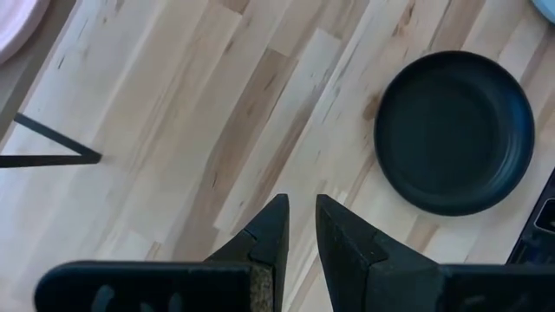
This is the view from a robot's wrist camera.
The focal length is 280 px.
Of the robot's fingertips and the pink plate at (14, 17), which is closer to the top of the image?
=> the pink plate at (14, 17)
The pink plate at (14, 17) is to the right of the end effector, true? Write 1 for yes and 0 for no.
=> 0
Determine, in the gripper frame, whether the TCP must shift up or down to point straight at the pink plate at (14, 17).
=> up
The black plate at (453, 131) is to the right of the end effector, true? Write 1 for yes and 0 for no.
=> 1
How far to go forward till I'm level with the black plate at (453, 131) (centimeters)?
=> 24.9 cm
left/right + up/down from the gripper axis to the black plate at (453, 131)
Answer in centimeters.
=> 21.0 cm right, then 3.3 cm down
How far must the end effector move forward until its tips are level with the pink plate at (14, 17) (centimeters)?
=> 11.3 cm
